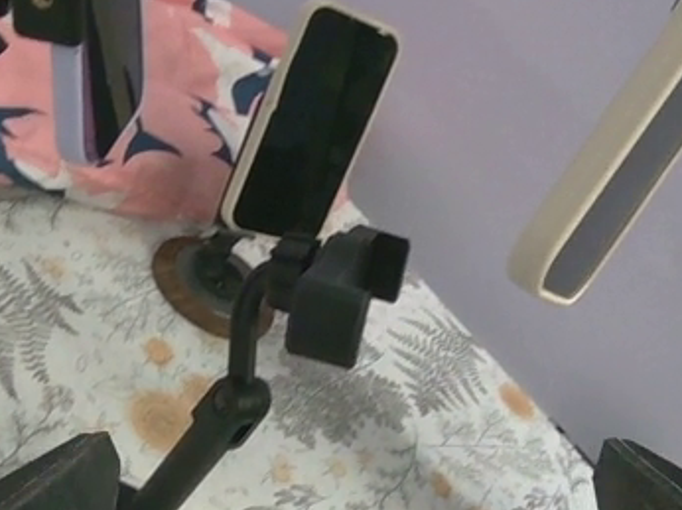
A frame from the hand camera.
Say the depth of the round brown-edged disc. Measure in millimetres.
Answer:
around 567 mm
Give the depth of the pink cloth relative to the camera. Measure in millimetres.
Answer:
around 662 mm
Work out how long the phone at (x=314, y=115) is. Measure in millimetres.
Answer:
around 148 mm
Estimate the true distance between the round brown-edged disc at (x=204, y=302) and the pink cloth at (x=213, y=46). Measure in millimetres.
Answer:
around 227 mm
